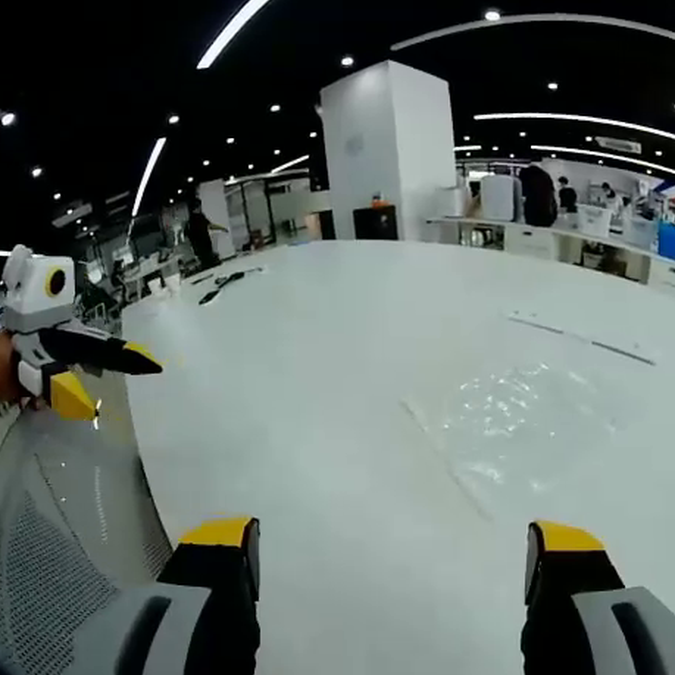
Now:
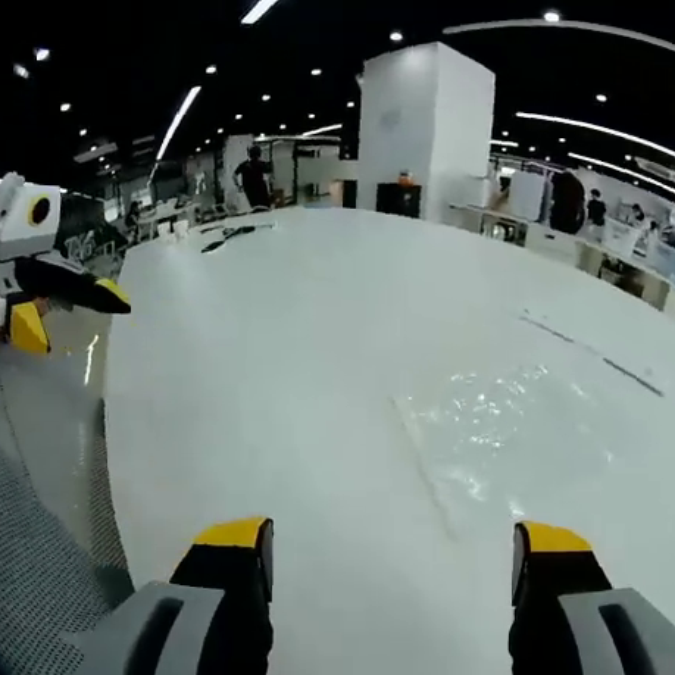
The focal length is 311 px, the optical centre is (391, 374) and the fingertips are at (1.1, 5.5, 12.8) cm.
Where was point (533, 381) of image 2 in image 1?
[533, 377]
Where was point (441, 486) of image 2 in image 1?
[466, 478]
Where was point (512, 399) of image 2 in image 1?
[516, 395]
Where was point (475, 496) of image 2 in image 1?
[498, 482]
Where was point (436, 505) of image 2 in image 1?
[466, 496]
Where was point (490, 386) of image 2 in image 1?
[493, 386]
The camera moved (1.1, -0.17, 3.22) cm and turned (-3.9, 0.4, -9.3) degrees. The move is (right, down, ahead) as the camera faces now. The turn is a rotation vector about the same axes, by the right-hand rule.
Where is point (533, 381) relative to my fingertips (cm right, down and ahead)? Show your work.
In image 1: (533, 377)
Lens distortion: small
Without the rotation = (533, 377) rotated by (3.9, -0.4, 9.3) degrees = (530, 379)
Shift in x = 530 - 533 = -3 px, too small to triangulate
Estimated depth ≈ 32.3 cm
Right of the camera ≈ 15.9 cm
Down from the camera ≈ 0.7 cm
Offset = (right, down, depth) - fingertips = (15.9, 0.7, 32.3) - (1.1, 5.5, 12.8) = (14.8, -4.8, 19.5) cm
Would closing now pinch that exact spot? no
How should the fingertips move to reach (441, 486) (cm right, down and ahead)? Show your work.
In image 1: (466, 478)
Lens distortion: too large to triangulate
Estimated depth ≈ 21.2 cm
Right of the camera ≈ 3.6 cm
Down from the camera ≈ 8.0 cm
Offset = (right, down, depth) - fingertips = (3.6, 8.0, 21.2) - (1.1, 5.5, 12.8) = (2.5, 2.5, 8.4) cm
Would closing now pinch that exact spot? no
